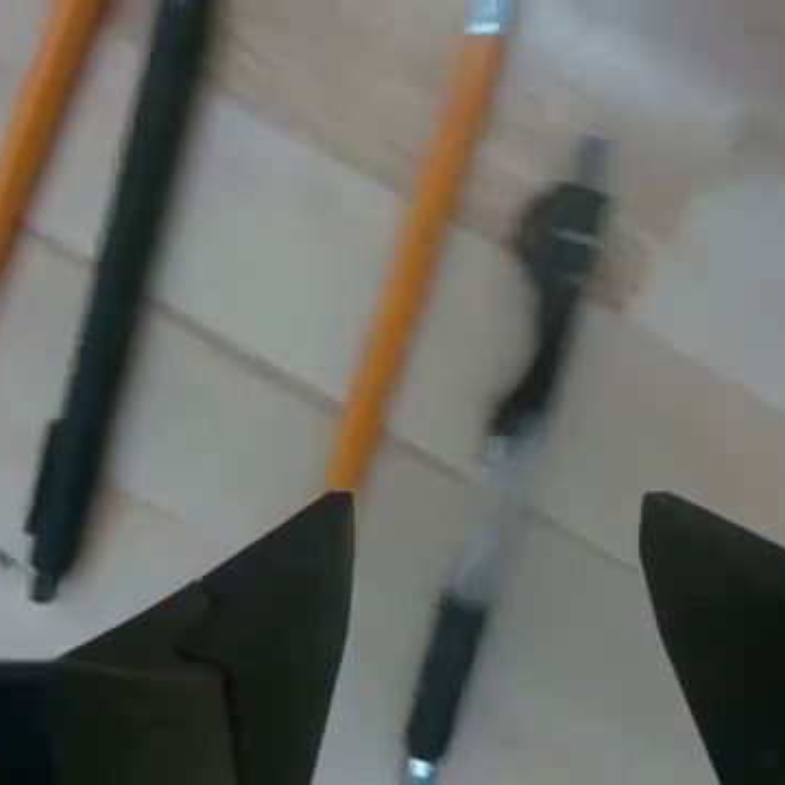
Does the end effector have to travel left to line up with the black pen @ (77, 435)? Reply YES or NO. YES
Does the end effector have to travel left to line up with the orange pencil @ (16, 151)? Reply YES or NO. YES
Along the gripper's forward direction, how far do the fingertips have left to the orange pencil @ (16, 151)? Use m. 0.060 meters ahead.
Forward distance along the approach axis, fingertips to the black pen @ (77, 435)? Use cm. Still 4.5 centimeters.
